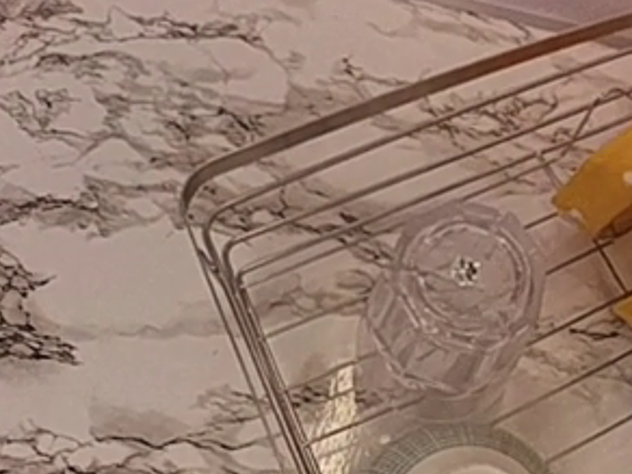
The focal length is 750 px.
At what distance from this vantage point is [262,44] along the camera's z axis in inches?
19.96

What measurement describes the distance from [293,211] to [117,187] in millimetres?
111

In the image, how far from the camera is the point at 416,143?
46.6 cm

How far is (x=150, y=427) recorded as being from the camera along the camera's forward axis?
382 mm

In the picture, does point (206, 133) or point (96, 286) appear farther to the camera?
point (206, 133)

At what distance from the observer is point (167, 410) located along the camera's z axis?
0.387m

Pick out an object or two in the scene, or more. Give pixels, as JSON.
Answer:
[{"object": "clear glass", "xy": [451, 306]}]

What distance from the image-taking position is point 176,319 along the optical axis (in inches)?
16.21

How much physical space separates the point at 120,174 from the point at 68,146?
0.148 feet

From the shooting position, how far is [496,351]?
0.963ft

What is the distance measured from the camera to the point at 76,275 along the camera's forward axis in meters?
0.425

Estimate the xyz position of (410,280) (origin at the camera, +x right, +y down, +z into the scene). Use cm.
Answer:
(3.8, 1.7, 30.1)

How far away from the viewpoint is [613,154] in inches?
11.67

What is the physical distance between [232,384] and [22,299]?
13.7cm

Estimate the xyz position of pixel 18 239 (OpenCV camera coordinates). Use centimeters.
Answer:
(-18.3, 0.1, 43.6)

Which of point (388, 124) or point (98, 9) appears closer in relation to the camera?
point (388, 124)

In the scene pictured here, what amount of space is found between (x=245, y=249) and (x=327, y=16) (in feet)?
0.632

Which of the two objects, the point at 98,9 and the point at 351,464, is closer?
the point at 351,464
